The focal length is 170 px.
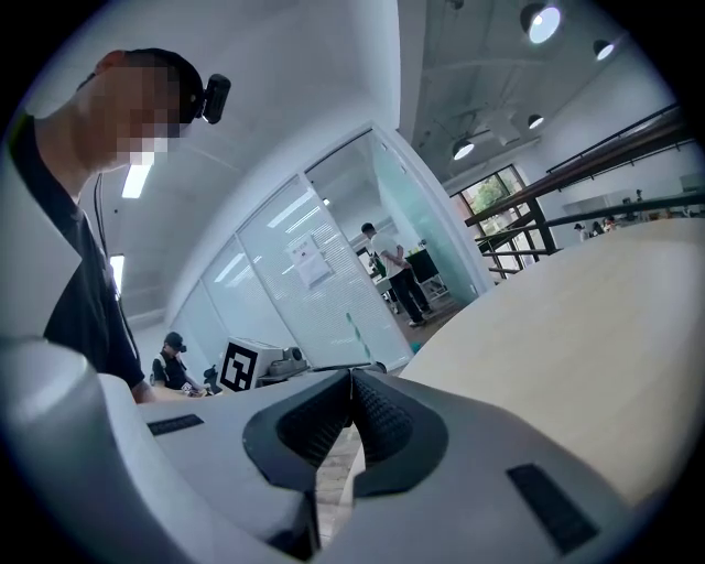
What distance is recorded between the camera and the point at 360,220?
12.022 ft

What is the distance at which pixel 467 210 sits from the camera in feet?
13.827

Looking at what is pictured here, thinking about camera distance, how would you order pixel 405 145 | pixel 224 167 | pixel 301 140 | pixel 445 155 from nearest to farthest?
1. pixel 405 145
2. pixel 301 140
3. pixel 224 167
4. pixel 445 155

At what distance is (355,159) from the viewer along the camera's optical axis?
182.5 centimetres

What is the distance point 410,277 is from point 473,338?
2.351 metres

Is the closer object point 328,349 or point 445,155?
point 328,349

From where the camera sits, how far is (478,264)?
1.352m

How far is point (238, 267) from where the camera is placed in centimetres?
186.9

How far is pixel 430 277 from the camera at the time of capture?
8.562ft

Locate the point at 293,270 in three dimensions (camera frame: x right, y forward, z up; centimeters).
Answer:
(-64.3, 173.5, 15.8)

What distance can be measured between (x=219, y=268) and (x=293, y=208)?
1378mm

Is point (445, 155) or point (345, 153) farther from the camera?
point (445, 155)

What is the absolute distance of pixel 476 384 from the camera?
0.234 meters

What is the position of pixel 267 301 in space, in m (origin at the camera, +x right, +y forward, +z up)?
(-1.026, 1.855, -0.193)

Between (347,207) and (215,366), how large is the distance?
3992 mm

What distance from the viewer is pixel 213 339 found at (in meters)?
2.191

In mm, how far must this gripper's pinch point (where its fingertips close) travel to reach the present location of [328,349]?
1861

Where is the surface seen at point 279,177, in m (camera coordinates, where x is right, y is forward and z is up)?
(-0.831, 1.596, 1.206)

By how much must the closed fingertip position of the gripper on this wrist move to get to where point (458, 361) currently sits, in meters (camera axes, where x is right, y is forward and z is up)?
(0.244, 0.213, -0.120)

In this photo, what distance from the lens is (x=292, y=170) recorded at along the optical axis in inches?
61.26

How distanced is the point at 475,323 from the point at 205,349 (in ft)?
12.076

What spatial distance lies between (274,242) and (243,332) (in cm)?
131.4

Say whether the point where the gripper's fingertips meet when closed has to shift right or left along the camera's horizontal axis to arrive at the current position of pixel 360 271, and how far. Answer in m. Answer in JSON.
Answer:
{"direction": "right", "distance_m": 0.080}

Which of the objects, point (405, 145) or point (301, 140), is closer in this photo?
point (405, 145)

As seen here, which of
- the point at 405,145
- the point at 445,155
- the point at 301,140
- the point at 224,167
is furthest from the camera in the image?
the point at 445,155

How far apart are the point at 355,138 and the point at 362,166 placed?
2.377ft

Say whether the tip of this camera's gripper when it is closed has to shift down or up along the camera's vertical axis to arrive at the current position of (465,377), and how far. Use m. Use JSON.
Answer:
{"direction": "down", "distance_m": 0.130}
